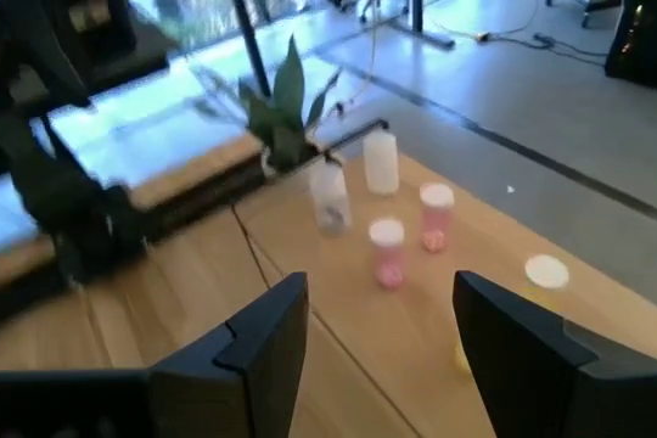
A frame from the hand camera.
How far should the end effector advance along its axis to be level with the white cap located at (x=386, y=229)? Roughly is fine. Along the gripper's pointing direction, the white cap located at (x=386, y=229) lies ahead of the fingertips by 18 cm.
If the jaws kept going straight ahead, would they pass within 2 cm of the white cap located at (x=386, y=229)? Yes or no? no
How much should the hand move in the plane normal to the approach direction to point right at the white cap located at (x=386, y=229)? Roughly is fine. Aligning the claw with the white cap located at (x=386, y=229) in the tool frame takes 2 cm right and 6 cm down.
